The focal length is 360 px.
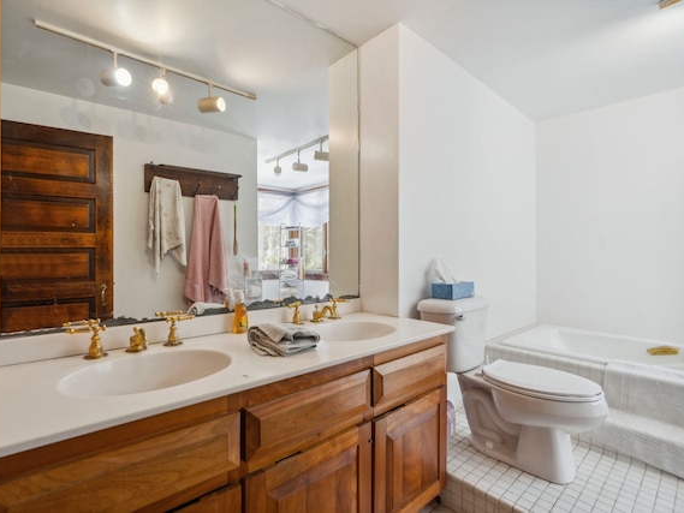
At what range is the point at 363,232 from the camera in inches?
80.5

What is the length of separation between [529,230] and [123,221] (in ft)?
10.4

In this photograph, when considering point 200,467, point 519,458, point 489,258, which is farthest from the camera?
point 489,258

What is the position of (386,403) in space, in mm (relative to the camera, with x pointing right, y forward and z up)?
(162, 1323, -541)

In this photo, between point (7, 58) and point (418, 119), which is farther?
point (418, 119)

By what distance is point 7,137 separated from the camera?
1049mm

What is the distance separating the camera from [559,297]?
3203 millimetres

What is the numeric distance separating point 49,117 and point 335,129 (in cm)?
133

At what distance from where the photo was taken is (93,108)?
1208 millimetres

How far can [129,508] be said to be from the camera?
729mm

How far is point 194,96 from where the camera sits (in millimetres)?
1481

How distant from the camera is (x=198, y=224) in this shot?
146 centimetres

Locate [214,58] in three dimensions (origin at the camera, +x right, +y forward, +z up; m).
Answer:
(-0.57, 1.57, 0.89)

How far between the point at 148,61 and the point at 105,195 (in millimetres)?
566

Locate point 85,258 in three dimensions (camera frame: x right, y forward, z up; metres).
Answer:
(-0.88, 1.19, -0.01)

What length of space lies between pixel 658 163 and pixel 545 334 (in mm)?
1506

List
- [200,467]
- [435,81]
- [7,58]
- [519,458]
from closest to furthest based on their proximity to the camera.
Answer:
[200,467] < [7,58] < [519,458] < [435,81]

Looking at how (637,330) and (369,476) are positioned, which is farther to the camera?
(637,330)

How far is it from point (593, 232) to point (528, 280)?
0.63 m

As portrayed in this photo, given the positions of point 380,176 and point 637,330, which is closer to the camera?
point 380,176

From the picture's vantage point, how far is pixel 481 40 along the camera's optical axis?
2.04 m

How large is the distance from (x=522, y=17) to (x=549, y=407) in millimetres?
1888

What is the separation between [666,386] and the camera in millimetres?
1921
